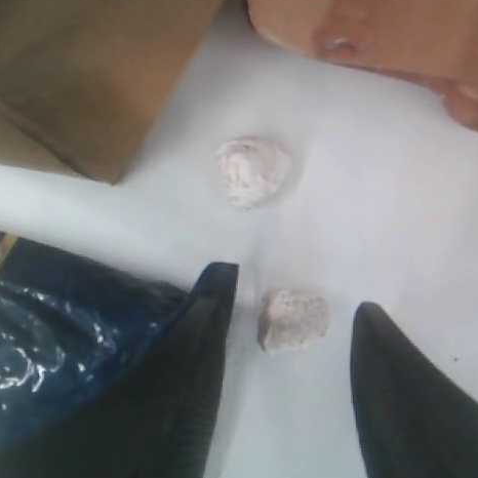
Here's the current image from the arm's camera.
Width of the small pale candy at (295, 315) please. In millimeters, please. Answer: 19 millimeters
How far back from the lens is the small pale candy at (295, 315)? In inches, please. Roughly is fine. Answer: 6 inches
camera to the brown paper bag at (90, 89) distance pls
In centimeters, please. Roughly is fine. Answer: 11 centimeters
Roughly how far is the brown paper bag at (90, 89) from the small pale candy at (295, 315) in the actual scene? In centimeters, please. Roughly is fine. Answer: 8 centimeters
